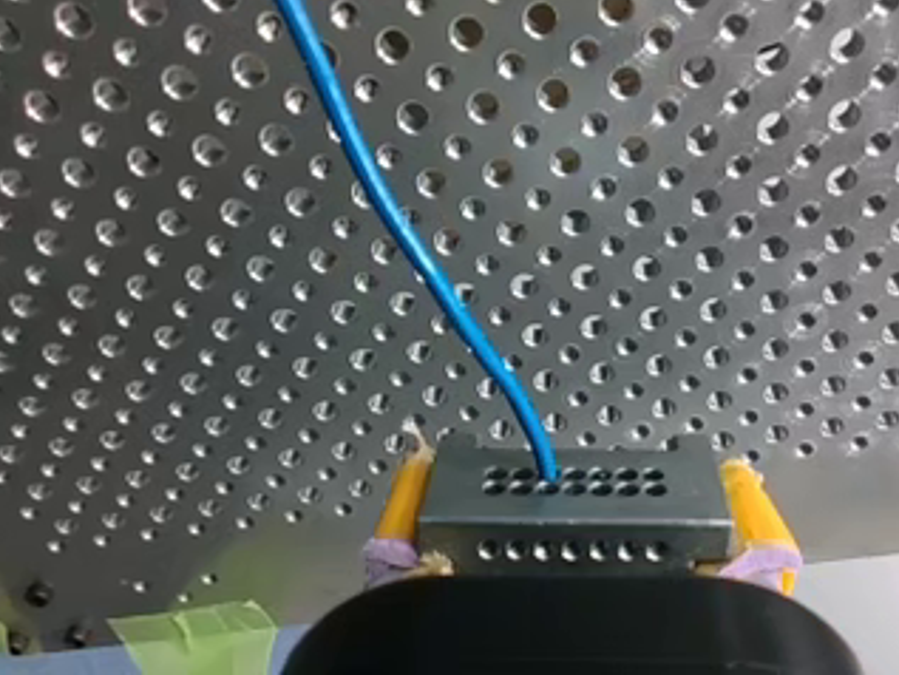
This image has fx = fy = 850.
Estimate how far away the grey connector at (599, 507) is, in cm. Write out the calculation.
Real span ≈ 4.1 cm
Edges: (415, 507), (727, 507)
Apparent span = 727 − 415 = 312 px
Distance = focal length × real span ÷ apparent span = 850 × 4.1 ÷ 312 = 11.2 cm
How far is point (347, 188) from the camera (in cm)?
25.4
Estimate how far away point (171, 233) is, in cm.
26.2
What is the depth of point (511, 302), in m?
0.28
